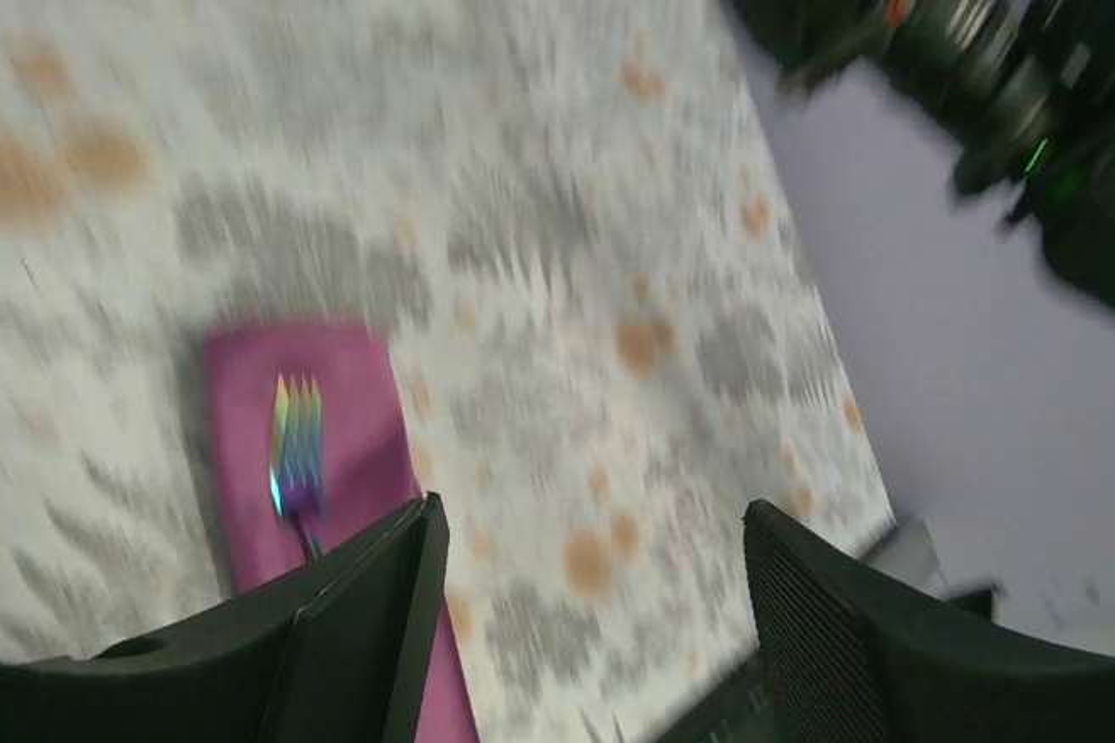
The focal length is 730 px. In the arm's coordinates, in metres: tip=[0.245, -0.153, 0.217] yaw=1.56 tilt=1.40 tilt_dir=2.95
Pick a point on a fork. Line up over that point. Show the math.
Fork: at (294, 462)
Where the gripper would land: (214, 627)
Offset right in the picture: about 0.010 m
Offset up in the picture: about 0.065 m
Picture right, in the arm's axes = (cos(yaw), sin(yaw)) = (cos(1.56), sin(1.56)) = (0.011, 1.000)
Picture up, in the arm's axes = (-sin(yaw), cos(yaw)) = (-1.000, 0.011)
Move = offset right * picture right + offset up * picture up = 0.010 * (0.011, 1.000) + 0.065 * (-1.000, 0.011) = (-0.065, 0.011) m
Target = tip + move = (0.245, -0.153) + (-0.065, 0.011) = (0.180, -0.142) m
Distance to move = sqrt((-0.065)^2 + 0.011^2) = 0.066 m
Lined up already (within 0.02 m)? 0.066 >= 0.02, so no
